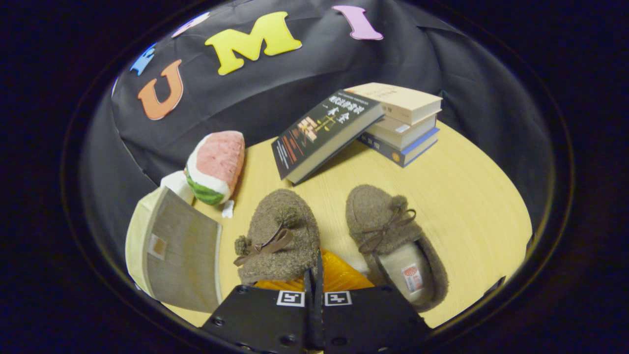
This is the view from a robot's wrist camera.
(1) Which is nearer in depth, the spot at pixel [438, 215] or the spot at pixel [414, 102]? Reply in plain English.
Solution: The spot at pixel [438, 215], I think.
(2) how far away is the spot at pixel [230, 222] from the camera in this shot
Reply in plain English.
Solution: 29.6 cm from the camera.
(3) How far back from the lens is the spot at pixel [313, 78]? Reply in plain English.
Solution: I'd say 50.9 cm.
(4) Compute the depth of the spot at pixel [272, 266] in camera coordinates. Reply in plain English.
Solution: I'd estimate 9.2 cm.
